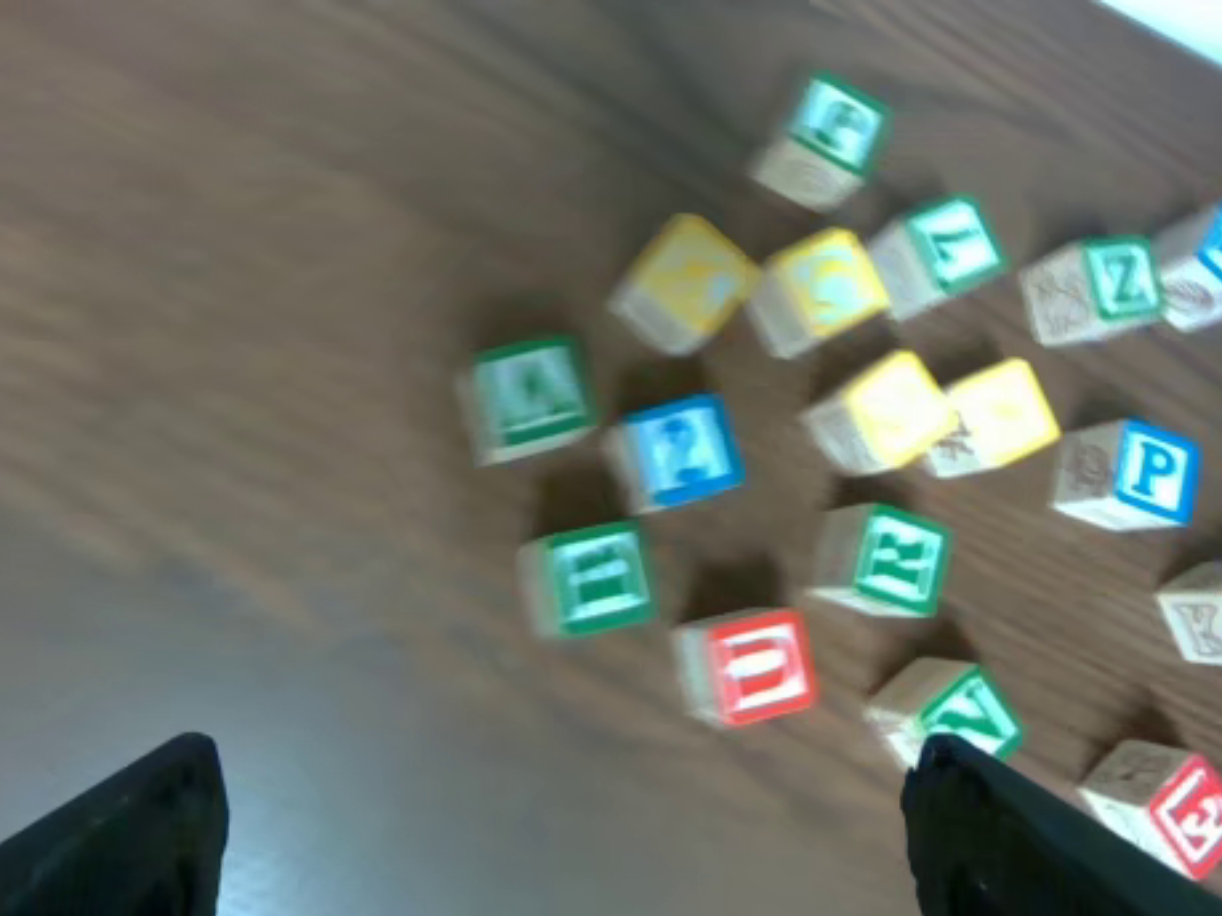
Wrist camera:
If you measured straight from the cube at (1124, 461) to the wooden block at (746, 664) with a ruler, what would you get (inches)?
6.1
How much distance separates the camera from the wooden block at (746, 664) (inches)?
10.3
Can I get the width of the wooden block at (746, 664) (inches)?
1.7
